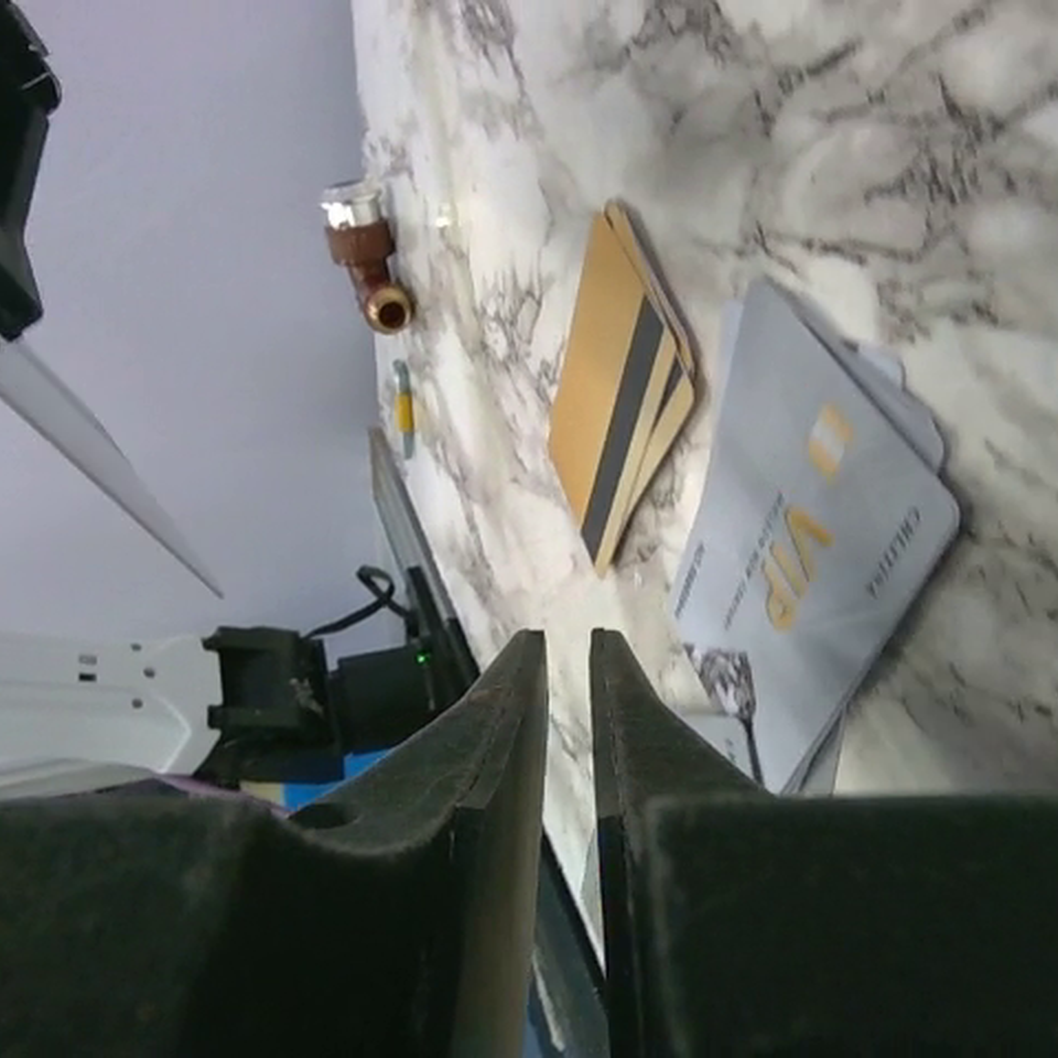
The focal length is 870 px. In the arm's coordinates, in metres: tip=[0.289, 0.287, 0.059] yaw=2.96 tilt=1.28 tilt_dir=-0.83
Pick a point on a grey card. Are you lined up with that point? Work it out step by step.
Grey card: at (825, 519)
Where the gripper would land if it went straight down: (771, 617)
Gap right in the image: about 0.017 m
Gap up in the image: about 0.022 m
Image right, in the arm's axes = (cos(yaw), sin(yaw)) = (cos(2.96), sin(2.96)) = (-0.984, 0.181)
Image up, in the arm's axes = (-sin(yaw), cos(yaw)) = (-0.181, -0.984)
Move = gap right * image right + gap up * image up = 0.017 * (-0.984, 0.181) + 0.022 * (-0.181, -0.984) = (-0.021, -0.019) m
Target = tip + move = (0.289, 0.287) + (-0.021, -0.019) = (0.268, 0.268) m
Distance to move = sqrt((-0.021)^2 + (-0.019)^2) = 0.028 m
Lined up (within 0.02 m)? 0.028 >= 0.02, so no
